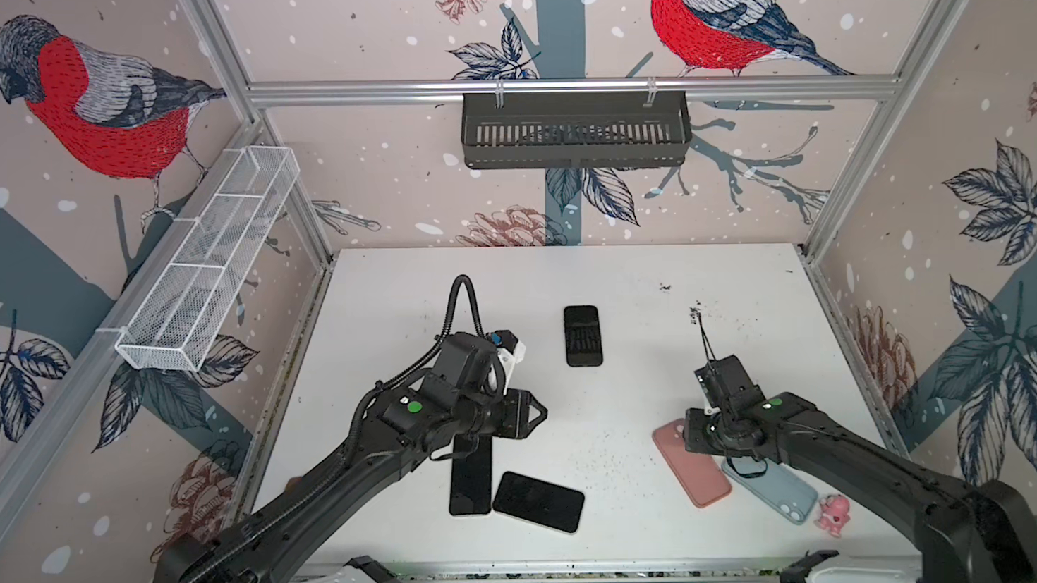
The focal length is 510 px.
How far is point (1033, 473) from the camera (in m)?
0.695
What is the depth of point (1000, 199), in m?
0.731
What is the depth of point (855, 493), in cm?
63.0
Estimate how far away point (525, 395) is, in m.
0.696
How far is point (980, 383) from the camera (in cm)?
78.0
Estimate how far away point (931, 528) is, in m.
0.426
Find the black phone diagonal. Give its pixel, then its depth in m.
(584, 347), 1.053 m
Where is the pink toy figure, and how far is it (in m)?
(833, 517), 0.815 m
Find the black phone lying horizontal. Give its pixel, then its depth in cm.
(537, 507), 83.2 cm
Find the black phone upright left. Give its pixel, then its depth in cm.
(471, 482), 87.8 cm
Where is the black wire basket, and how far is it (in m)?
(502, 130), 0.956 m
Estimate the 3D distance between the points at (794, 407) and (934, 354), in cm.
43.3
